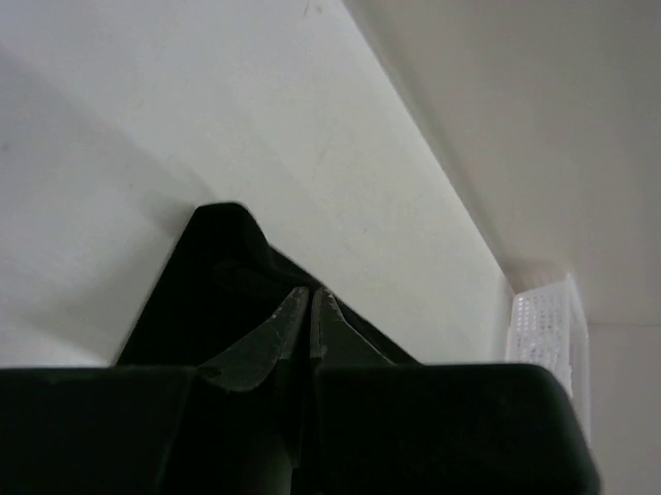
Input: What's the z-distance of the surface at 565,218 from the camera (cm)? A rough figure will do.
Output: 63 cm
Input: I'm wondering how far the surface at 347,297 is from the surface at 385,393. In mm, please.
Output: 350 mm
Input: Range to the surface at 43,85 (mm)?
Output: 202 mm
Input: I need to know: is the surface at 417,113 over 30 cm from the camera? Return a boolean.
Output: True
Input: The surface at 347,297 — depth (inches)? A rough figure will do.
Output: 15 in
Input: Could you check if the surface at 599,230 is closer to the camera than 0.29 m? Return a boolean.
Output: False
